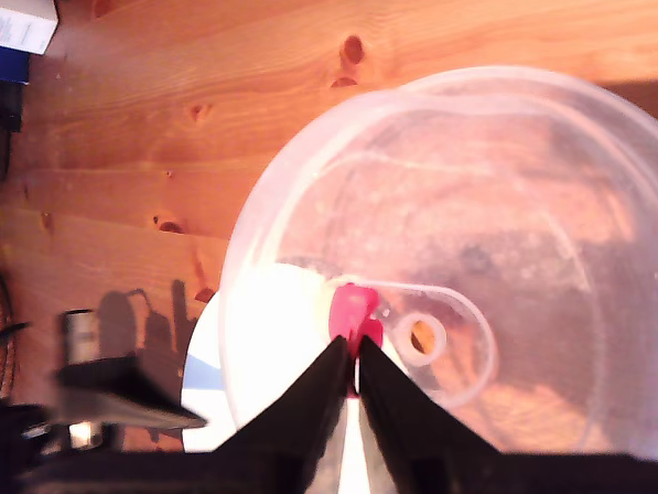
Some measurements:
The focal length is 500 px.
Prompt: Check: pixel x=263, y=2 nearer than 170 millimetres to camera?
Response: No.

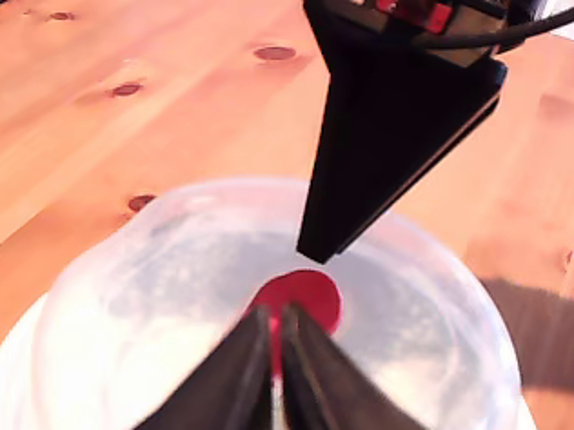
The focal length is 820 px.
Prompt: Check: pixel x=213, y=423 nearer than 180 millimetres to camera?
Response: Yes.

